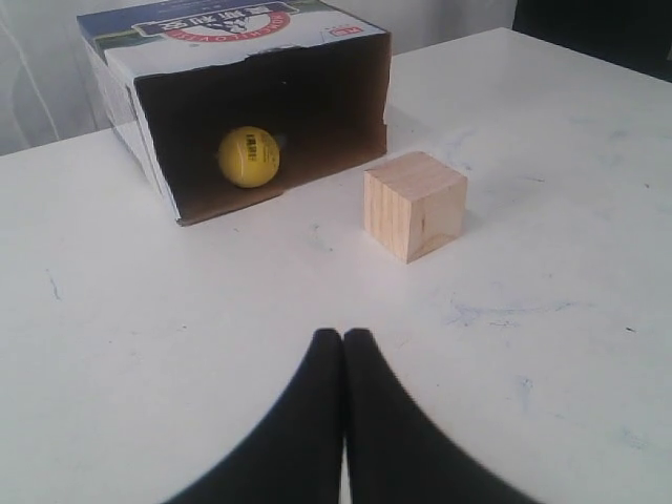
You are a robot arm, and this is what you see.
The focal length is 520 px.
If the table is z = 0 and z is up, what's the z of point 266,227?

It's 0 inches up.

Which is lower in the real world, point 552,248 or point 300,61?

It's point 552,248.

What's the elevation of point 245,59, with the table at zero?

It's 5 inches up.

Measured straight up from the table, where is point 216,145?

It's 2 inches up.

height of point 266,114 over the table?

Its height is 3 inches.

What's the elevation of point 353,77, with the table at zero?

It's 4 inches up.

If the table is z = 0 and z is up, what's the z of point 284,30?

Its height is 5 inches.

